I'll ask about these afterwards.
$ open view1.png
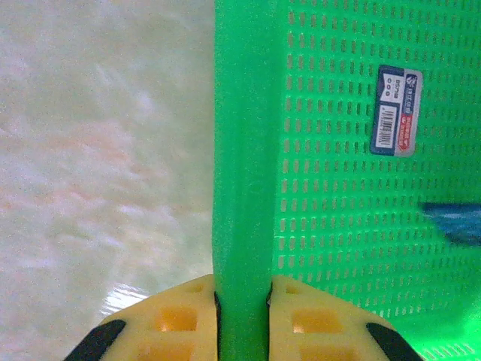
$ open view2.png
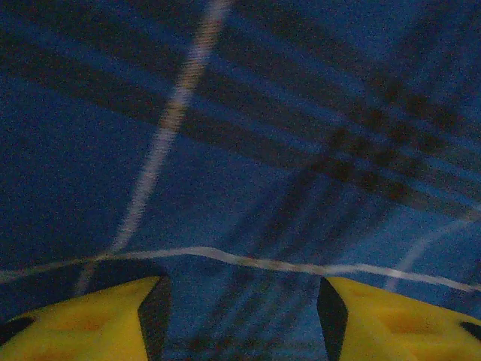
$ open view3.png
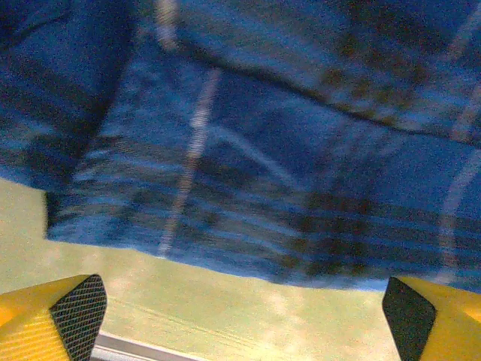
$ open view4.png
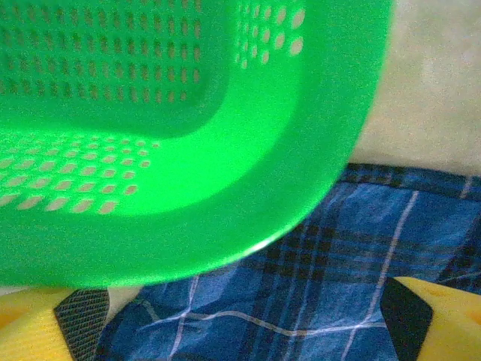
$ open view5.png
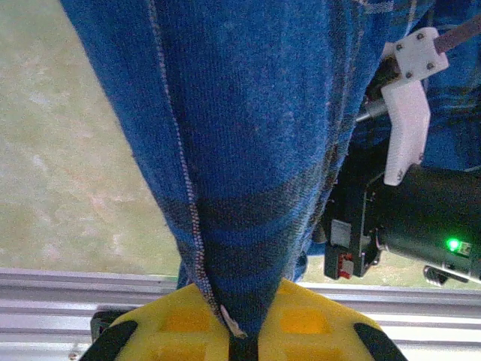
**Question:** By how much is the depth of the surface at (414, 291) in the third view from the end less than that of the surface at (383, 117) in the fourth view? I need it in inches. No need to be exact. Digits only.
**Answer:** 4

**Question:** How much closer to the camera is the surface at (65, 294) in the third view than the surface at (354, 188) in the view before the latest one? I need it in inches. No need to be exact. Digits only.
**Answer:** 4

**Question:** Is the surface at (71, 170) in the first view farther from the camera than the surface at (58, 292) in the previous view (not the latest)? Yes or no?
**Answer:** yes

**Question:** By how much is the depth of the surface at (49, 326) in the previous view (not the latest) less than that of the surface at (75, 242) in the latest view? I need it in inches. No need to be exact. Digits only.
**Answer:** 9

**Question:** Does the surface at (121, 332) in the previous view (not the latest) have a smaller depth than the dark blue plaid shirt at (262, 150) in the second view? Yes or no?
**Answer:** no

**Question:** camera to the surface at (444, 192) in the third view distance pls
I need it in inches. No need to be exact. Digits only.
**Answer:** 5

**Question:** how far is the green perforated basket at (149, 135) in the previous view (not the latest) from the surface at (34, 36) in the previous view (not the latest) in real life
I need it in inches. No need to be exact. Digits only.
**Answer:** 3

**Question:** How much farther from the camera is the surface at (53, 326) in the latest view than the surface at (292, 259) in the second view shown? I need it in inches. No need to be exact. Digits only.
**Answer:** 9

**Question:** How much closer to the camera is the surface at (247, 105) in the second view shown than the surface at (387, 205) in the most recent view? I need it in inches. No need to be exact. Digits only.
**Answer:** 3

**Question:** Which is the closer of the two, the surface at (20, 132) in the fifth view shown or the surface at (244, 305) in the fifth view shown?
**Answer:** surface at (244, 305) in the fifth view shown

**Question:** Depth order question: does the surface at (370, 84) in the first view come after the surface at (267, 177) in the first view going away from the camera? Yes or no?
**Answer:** yes

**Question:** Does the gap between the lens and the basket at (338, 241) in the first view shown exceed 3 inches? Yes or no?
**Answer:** yes

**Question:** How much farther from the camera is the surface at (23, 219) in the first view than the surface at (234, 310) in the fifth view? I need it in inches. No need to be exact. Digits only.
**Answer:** 5

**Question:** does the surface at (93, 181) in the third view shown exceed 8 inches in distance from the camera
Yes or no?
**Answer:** no

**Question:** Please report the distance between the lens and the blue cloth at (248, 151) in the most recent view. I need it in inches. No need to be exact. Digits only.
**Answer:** 2

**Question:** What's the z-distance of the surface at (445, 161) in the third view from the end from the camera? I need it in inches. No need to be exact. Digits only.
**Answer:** 5

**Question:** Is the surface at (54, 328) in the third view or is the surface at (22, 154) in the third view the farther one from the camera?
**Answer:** surface at (22, 154) in the third view

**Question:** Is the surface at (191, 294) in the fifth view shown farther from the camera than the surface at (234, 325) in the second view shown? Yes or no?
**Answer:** no

